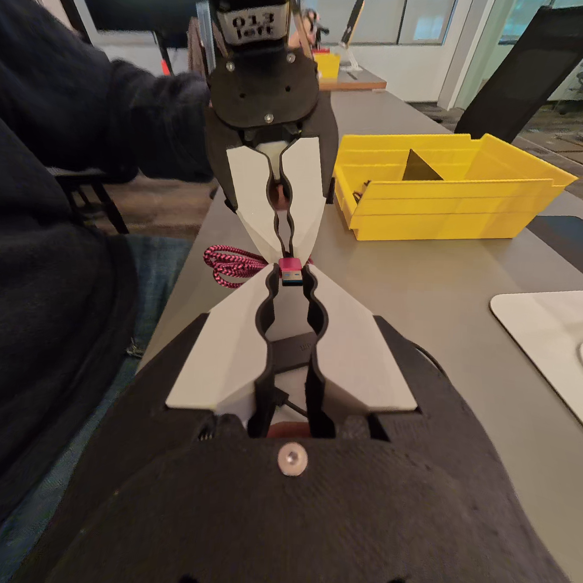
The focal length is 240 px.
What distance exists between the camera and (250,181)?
0.541ft

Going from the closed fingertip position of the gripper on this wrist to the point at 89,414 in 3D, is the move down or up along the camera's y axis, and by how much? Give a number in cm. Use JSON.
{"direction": "down", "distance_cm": 13.7}

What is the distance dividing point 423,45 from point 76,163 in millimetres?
5558

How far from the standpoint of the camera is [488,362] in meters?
0.255

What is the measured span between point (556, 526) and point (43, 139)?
1.908ft

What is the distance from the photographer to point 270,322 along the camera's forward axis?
11.4 cm

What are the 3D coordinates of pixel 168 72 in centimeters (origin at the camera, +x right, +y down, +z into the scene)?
(-140.2, -250.6, 279.8)

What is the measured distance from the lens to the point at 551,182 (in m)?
0.327

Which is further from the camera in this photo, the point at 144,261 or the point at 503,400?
the point at 144,261

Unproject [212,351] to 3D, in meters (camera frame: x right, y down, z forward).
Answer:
(-0.025, 0.019, 0.079)

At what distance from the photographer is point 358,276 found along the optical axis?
1.137ft

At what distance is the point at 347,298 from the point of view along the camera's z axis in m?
0.105

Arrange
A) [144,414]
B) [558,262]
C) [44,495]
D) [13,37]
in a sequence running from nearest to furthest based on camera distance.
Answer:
[144,414] → [44,495] → [13,37] → [558,262]

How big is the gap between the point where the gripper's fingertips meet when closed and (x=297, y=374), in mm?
136

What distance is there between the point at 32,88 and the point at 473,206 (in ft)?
1.789

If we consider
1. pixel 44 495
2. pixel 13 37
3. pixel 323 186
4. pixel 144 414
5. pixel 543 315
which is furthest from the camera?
pixel 543 315

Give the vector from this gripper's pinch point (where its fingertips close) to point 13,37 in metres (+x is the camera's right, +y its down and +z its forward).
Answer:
(-0.259, -0.222, 0.075)

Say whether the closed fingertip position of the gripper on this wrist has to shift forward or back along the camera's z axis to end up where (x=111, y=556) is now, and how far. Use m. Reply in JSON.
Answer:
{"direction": "back", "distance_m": 0.114}

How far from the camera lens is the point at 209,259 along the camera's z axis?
0.481ft

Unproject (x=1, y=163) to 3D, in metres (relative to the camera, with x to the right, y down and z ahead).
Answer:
(-0.242, -0.106, 0.203)

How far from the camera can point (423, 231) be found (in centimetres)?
39.1

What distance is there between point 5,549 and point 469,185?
0.582 meters

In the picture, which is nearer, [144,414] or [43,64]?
[144,414]

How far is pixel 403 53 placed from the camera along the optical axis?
151.69 inches

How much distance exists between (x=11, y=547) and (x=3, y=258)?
0.722ft

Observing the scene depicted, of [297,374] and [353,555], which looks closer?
[353,555]

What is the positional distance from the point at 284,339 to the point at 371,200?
0.229 meters
